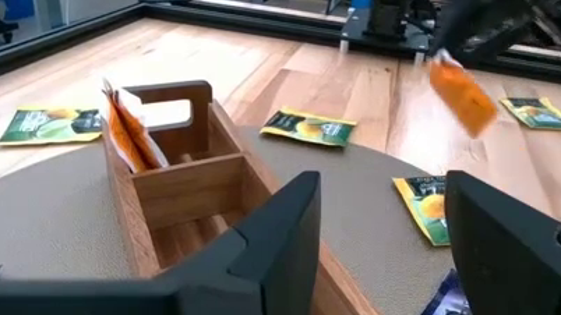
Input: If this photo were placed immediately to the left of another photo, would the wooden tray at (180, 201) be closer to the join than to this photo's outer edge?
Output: no
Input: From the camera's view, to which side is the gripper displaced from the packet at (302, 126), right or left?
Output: right
